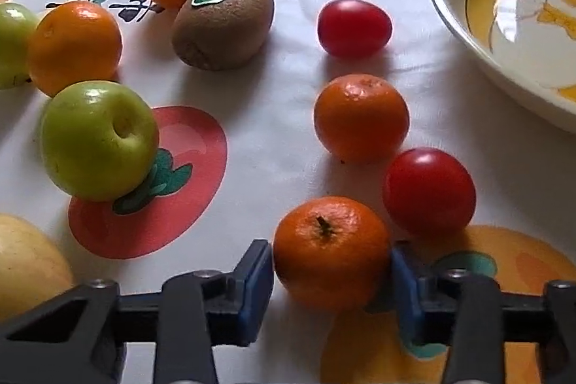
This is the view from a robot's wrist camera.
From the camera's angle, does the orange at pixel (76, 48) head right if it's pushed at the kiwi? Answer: yes
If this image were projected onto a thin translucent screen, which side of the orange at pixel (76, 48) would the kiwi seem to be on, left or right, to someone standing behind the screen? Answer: left
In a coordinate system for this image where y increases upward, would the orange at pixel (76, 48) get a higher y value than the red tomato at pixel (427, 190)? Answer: yes
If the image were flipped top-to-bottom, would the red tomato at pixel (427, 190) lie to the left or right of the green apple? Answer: right
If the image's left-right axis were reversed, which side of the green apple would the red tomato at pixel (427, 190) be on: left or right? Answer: left
